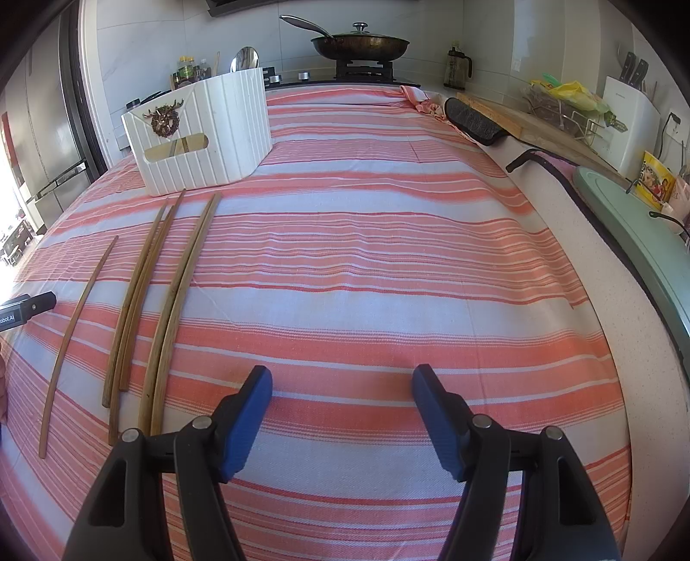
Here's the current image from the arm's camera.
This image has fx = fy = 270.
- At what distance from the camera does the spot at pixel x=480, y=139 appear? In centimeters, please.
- 28.6 cm
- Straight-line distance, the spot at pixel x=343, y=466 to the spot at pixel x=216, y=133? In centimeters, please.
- 29.1 cm
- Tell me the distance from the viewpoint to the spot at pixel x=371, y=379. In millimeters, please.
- 121 mm
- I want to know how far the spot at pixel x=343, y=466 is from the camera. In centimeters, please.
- 9.5 cm
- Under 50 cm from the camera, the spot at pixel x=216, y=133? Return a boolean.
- true
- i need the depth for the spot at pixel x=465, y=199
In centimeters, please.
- 21.2 cm
